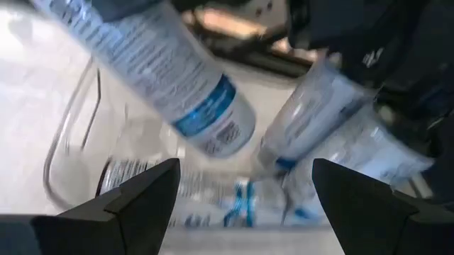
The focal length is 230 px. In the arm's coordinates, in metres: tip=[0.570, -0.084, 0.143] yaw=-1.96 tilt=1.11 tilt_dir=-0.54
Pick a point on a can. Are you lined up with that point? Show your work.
Can: pixel (385, 155)
Where the gripper would land if it went straight down: (192, 250)
Offset right in the image ~ 0.111 m
Offset up in the image ~ 0.039 m
Image right, in the arm's axes = (cos(yaw), sin(yaw)) = (cos(-1.96), sin(-1.96)) = (-0.379, -0.925)
Image up, in the arm's axes = (-sin(yaw), cos(yaw)) = (0.925, -0.379)
Move = offset right * image right + offset up * image up = 0.111 * (-0.379, -0.925) + 0.039 * (0.925, -0.379) = (-0.006, -0.117) m
New position = tip + move = (0.570, -0.084) + (-0.006, -0.117) = (0.564, -0.201) m
Distance to move = sqrt((-0.006)**2 + (-0.117)**2) = 0.117 m
Lined up (within 0.02 m)? 0.117 >= 0.02, so no
